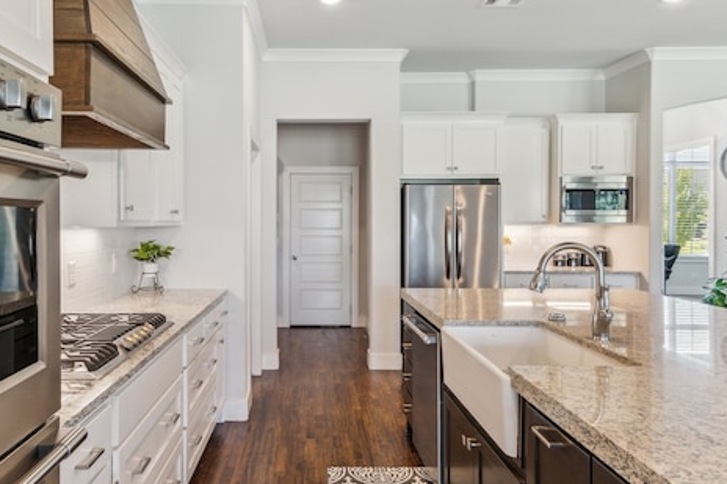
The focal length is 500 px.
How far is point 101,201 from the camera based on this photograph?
2281mm

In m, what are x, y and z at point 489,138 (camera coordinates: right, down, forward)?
(1.22, -1.02, 5.05)

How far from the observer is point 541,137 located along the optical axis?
5288 mm

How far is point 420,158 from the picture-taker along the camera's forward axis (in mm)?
4942

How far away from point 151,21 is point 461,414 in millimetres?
3143

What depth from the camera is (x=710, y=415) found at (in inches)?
43.6

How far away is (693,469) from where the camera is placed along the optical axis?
88cm

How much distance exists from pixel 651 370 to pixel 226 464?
2200mm

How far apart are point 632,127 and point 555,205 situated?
1.04m

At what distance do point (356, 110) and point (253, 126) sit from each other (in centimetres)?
113

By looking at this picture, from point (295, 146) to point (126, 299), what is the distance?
12.4ft

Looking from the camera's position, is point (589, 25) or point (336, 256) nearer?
point (589, 25)

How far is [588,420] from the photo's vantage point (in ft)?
3.58

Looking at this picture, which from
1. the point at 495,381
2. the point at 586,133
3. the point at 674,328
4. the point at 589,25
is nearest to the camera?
the point at 495,381

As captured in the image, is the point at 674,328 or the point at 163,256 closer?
the point at 674,328

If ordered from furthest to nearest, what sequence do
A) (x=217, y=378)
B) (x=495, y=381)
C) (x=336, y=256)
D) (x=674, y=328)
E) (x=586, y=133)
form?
1. (x=336, y=256)
2. (x=586, y=133)
3. (x=217, y=378)
4. (x=674, y=328)
5. (x=495, y=381)

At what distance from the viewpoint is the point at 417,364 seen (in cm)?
276

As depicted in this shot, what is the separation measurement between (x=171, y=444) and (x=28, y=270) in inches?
54.1

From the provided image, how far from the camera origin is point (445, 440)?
2.33m

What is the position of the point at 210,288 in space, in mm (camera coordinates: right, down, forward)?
(-1035, 317, 3311)

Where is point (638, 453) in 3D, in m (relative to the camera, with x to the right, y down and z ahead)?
(0.48, 0.37, 0.94)

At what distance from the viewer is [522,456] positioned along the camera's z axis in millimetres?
1475
